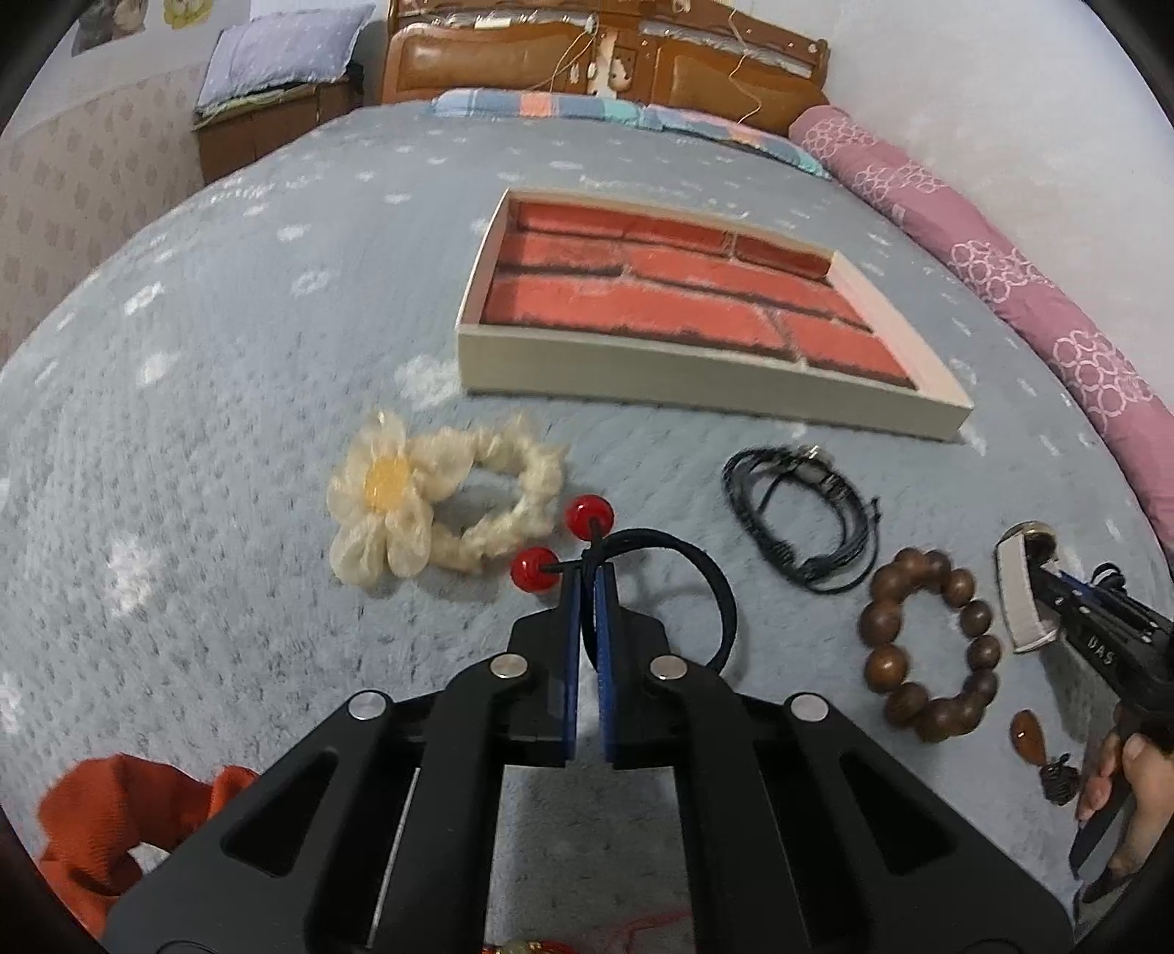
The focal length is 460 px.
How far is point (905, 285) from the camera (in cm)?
48.1
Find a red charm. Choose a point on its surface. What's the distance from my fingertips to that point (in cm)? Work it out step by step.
Where the fingertips would meet: at (586, 586), depth ≈ 13.1 cm
Red charm: at (588, 508), depth ≈ 14.4 cm
Forward = object depth - fingertip depth = 14.4 - 13.1 = 1.3 cm
Right of the fingertips ≈ 0.1 cm
Down from the fingertips ≈ -2.2 cm
Distance = √(forward² + right² + down²) = √(1.3² + 0.1² + (-2.2)²) = 2.6 cm
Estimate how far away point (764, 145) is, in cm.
111.0
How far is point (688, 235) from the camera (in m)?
0.372
